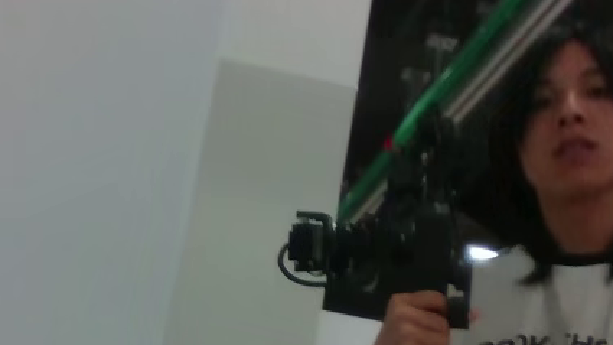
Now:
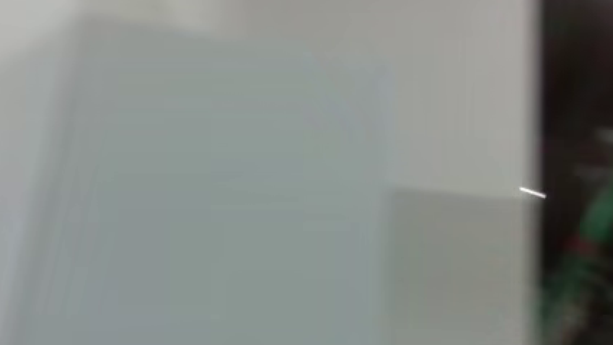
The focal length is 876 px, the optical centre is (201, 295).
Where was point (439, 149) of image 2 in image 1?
[283, 23]
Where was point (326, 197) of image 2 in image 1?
[163, 41]
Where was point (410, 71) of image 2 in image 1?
out of view
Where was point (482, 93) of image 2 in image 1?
out of view
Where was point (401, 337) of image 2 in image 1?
[223, 211]
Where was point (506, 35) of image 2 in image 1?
out of view
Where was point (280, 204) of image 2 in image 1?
[113, 42]
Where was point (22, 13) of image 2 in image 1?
out of view
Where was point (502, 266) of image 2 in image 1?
[328, 151]
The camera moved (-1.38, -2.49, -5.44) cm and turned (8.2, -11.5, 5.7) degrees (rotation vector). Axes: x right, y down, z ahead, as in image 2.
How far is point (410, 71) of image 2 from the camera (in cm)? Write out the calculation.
In image 1: out of view, so can't triangulate
Depth: about 213.2 cm
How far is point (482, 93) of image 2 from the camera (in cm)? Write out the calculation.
In image 1: out of view, so can't triangulate
Depth: about 210.4 cm
